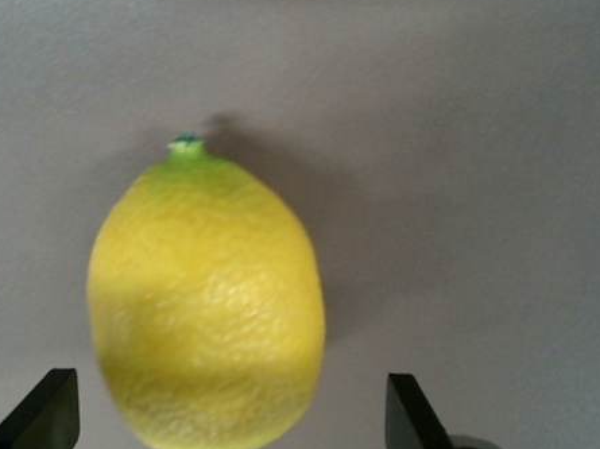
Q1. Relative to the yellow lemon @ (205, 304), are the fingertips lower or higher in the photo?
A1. Lower.

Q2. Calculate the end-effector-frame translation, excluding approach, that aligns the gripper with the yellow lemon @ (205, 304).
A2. Left by 0.3 cm, then up by 4.4 cm.

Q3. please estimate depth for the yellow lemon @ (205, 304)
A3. 11.3 cm.

